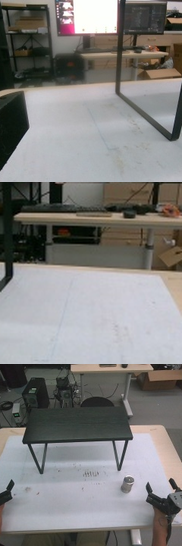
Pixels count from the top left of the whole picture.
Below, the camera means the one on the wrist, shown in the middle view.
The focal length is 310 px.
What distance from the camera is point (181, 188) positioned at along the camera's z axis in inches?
93.19

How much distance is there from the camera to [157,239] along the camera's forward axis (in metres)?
2.31

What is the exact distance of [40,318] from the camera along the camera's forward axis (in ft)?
1.01

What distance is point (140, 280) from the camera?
0.44 metres

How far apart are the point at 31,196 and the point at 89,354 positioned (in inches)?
116.54

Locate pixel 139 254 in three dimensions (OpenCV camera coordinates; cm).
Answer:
(27.2, -10.6, 181.3)

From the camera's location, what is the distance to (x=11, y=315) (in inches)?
12.10

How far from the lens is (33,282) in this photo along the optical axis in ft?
1.34

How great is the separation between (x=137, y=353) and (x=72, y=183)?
2991 mm

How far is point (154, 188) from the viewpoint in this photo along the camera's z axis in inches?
69.17

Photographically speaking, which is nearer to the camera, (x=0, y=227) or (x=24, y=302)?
(x=24, y=302)

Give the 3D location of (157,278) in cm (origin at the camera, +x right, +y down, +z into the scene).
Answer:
(9.4, 0.8, 45.3)

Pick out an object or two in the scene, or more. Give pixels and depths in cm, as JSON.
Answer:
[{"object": "desk", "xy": [100, 219], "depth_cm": 134.0}]

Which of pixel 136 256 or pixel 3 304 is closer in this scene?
pixel 3 304

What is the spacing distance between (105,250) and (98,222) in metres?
0.51

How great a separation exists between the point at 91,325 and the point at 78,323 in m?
0.01

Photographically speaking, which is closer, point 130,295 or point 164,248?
point 130,295

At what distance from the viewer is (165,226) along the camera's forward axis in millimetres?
1335
